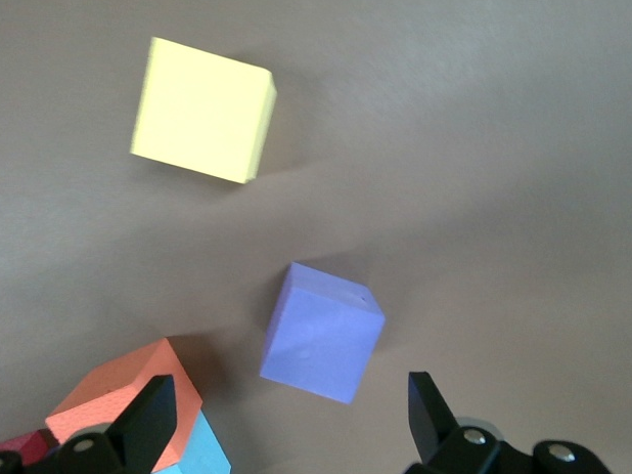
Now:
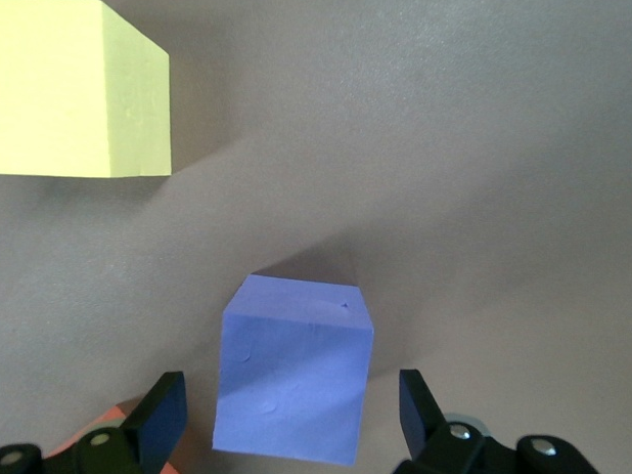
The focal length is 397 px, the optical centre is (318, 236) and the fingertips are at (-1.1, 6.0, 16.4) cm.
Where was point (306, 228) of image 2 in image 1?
[340, 236]
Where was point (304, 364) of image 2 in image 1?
[334, 331]
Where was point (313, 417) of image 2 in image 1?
[332, 367]
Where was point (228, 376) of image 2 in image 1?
[284, 330]
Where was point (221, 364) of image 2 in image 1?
[281, 321]
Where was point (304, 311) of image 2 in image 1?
[338, 297]
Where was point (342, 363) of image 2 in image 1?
[358, 336]
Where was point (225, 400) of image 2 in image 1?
[277, 345]
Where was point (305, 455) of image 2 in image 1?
[320, 391]
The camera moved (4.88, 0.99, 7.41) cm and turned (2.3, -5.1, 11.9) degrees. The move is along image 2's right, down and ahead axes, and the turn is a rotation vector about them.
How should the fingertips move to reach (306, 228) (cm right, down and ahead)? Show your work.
Match in image 1: (340, 236)
Lens distortion: small
Without the rotation = (340, 236) rotated by (-2.3, 5.1, -11.9) degrees = (377, 244)
Disparity in x = 377 - 306 = 71 px
Pixels from centre = 377 - 318 = 59 px
Depth = (focal length * move right - pixels from centre * move ahead) / disparity = (397 * 4.88 - 59 * 7.41) / 71 = (1937.36 - 437.19) / 71 = 1500.17 / 71 = 21.1 cm
Right of the camera = (x - centre x) * depth / focal length = (306 - 318) * 21.1 / 397 = -0.6 cm
Down from the camera = (y - centre y) * depth / focal length = (228 - 236) * 21.1 / 397 = -0.4 cm
From the fingertips = (right, down, depth) - fingertips = (-0.6, -0.4, 21.1) - (-1.1, 6.0, 16.4) = (0.5, -6.4, 4.7) cm
If I closed now, would that point be between the fingertips? no
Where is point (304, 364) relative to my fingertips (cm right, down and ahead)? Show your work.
Match in image 1: (334, 331)
Lens distortion: small
Without the rotation = (334, 331) rotated by (-2.3, 5.1, -11.9) degrees = (391, 340)
Disparity in x = 391 - 304 = 87 px
Pixels from centre = 391 - 318 = 73 px
Depth = (focal length * move right - pixels from centre * move ahead) / disparity = (397 * 4.88 - 73 * 7.41) / 87 = (1937.36 - 540.93) / 87 = 1396.43 / 87 = 16.1 cm
Right of the camera = (x - centre x) * depth / focal length = (304 - 318) * 16.1 / 397 = -0.6 cm
Down from the camera = (y - centre y) * depth / focal length = (364 - 236) * 16.1 / 397 = 5.2 cm
From the fingertips = (right, down, depth) - fingertips = (-0.6, 5.2, 16.1) - (-1.1, 6.0, 16.4) = (0.5, -0.8, -0.3) cm
If I closed now, would that point be between the fingertips? yes
